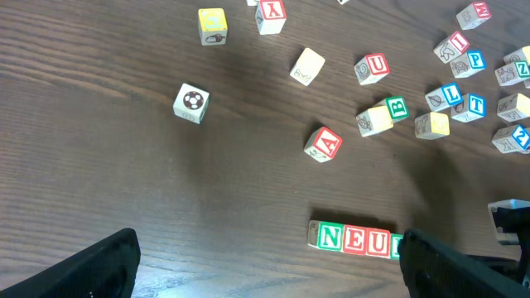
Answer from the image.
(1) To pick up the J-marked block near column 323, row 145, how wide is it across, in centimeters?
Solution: I'd estimate 3.6 centimeters.
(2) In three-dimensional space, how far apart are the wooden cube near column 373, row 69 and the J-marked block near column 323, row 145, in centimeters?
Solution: Just about 13.3 centimeters.
